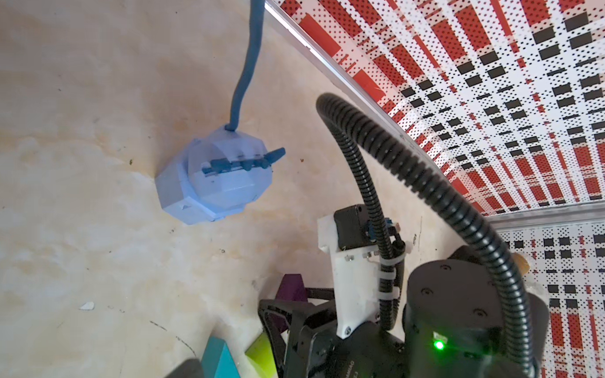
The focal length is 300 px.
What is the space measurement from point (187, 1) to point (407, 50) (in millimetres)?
295

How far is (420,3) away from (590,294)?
700mm

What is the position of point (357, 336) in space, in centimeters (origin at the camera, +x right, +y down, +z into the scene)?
(4.3, 10.4, 21.6)

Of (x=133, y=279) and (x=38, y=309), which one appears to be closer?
(x=38, y=309)

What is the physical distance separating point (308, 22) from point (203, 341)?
398 millimetres

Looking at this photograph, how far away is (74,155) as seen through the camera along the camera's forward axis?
238 mm

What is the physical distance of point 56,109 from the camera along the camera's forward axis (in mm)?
237

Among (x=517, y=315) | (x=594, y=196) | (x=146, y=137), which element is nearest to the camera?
(x=517, y=315)

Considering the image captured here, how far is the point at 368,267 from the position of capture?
21.9 centimetres

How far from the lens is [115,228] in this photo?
0.244 m

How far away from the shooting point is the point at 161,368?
24.3cm

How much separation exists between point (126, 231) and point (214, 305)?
0.297 ft

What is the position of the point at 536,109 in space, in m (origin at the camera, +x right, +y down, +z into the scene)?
(0.393, -0.125, 0.460)

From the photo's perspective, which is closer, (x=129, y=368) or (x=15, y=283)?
(x=15, y=283)

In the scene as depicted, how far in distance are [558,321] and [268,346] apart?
2.363 ft

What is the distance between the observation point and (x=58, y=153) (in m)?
0.233

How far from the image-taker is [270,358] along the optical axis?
0.281 meters

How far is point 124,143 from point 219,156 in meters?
0.104

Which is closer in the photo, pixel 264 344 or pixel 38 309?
pixel 38 309

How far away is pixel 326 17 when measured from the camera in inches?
16.86

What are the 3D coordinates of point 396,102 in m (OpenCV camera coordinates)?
(0.175, -0.148, 0.538)

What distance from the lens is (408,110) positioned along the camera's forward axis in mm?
550

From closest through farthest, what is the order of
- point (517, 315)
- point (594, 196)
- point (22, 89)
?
point (517, 315) < point (22, 89) < point (594, 196)
